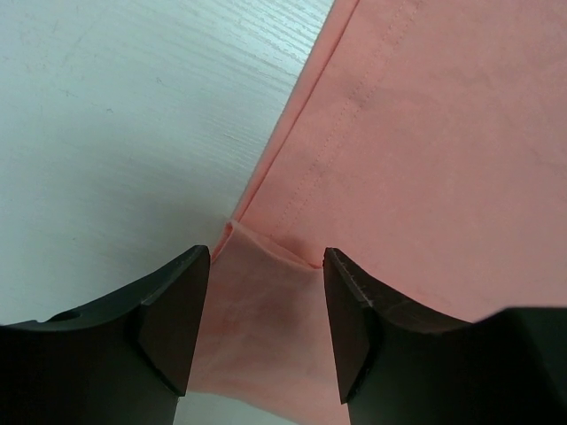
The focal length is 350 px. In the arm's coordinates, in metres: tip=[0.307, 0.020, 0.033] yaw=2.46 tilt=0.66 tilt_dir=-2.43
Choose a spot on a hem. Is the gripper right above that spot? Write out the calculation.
Hem: at (267, 260)
Going straight down, the gripper lands at: (260, 239)
Gap right in the picture ~ 0.004 m
Gap up in the picture ~ -0.011 m
Picture right, in the arm's axes = (cos(yaw), sin(yaw)) = (cos(2.46), sin(2.46)) = (-0.777, 0.630)
Picture up, in the arm's axes = (-sin(yaw), cos(yaw)) = (-0.630, -0.777)
Move = gap right * picture right + gap up * picture up = 0.004 * (-0.777, 0.630) + (-0.011) * (-0.630, -0.777) = (0.004, 0.011) m
New position = tip + move = (0.307, 0.020) + (0.004, 0.011) = (0.311, 0.031) m
Length of the move = sqrt(0.004**2 + 0.011**2) = 0.012 m
Lined up (within 0.02 m)? 0.012 < 0.02, so yes
